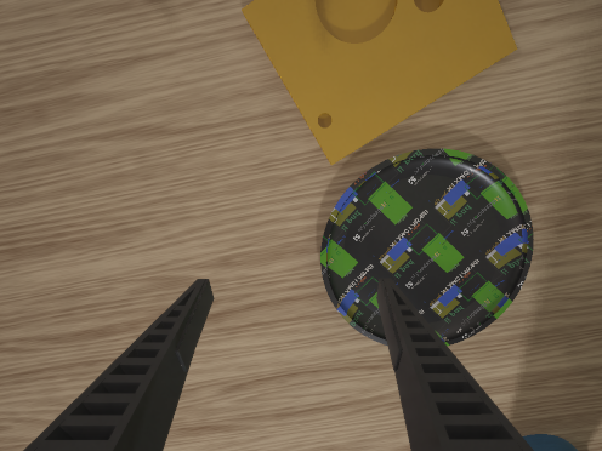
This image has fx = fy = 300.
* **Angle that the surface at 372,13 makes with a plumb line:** 90 deg
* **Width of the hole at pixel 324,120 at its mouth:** 1.0cm
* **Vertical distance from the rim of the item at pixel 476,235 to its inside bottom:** 0.9cm
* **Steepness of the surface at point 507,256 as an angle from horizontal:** 19 deg
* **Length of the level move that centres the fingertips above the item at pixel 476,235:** 9.1cm
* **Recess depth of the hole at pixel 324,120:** 0.5cm
